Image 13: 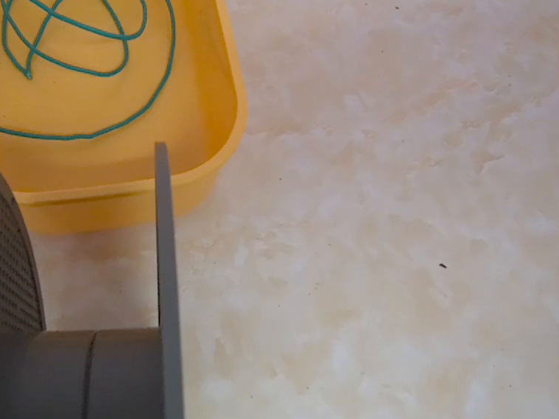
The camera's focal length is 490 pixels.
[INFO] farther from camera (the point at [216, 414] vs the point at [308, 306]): The point at [308, 306]
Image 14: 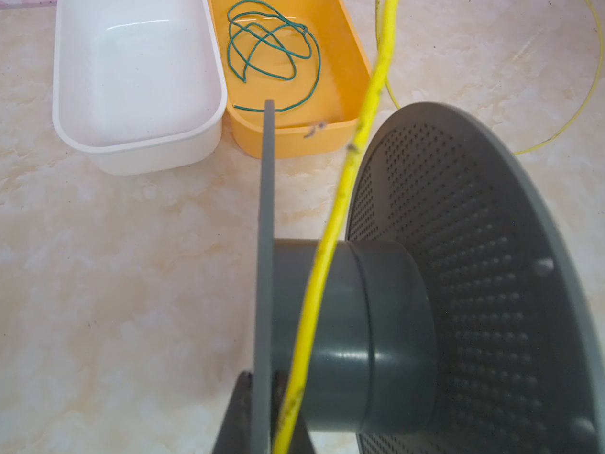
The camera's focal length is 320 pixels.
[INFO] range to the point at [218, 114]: 11.4 inches
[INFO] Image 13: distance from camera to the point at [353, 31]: 16.5 inches
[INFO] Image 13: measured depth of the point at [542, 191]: 15.3 inches
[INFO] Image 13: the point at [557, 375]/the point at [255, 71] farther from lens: The point at [255, 71]
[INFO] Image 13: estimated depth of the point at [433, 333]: 12.6 inches
